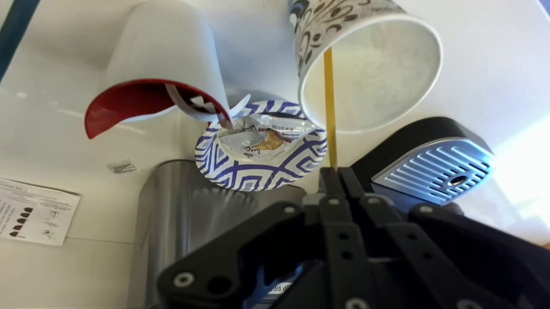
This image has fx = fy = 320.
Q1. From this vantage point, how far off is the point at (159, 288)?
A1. The point at (159, 288) sits about 8.0 centimeters away.

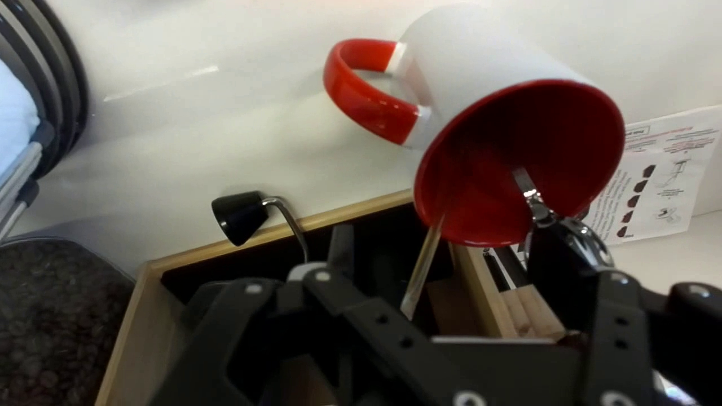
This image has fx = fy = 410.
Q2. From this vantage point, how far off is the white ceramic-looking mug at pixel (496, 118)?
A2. The white ceramic-looking mug at pixel (496, 118) sits about 21.7 centimeters away.

